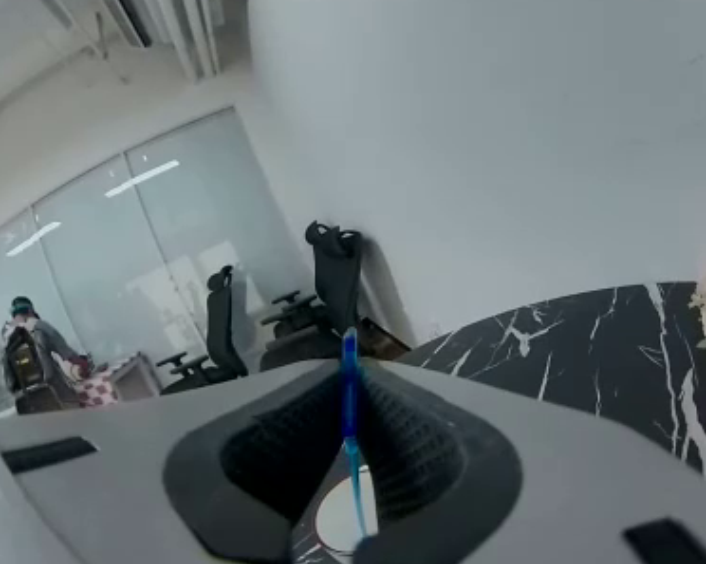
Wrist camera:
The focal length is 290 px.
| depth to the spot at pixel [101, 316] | 216.5 centimetres. |
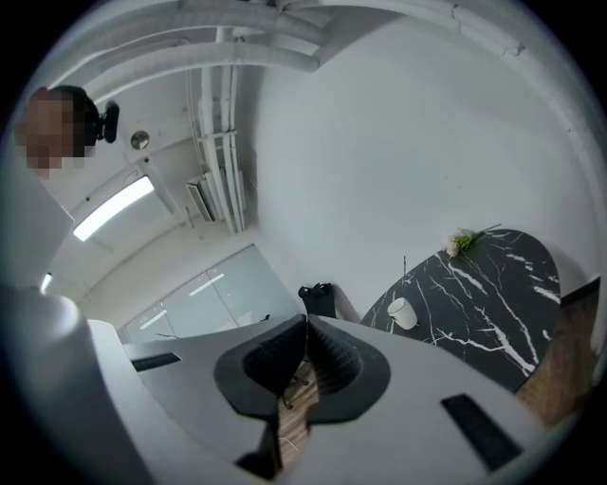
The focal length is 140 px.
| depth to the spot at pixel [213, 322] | 209.1 centimetres. |
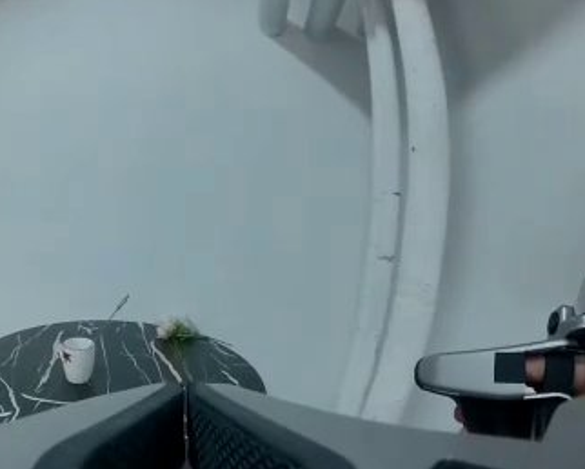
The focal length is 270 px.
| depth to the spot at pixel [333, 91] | 117.6 centimetres. |
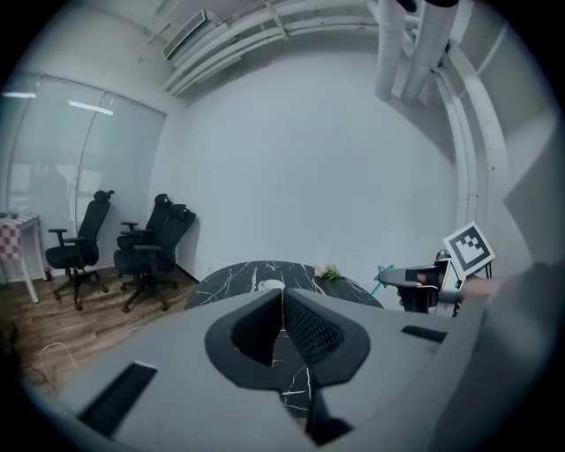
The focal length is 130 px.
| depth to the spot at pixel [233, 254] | 117.2 centimetres. |
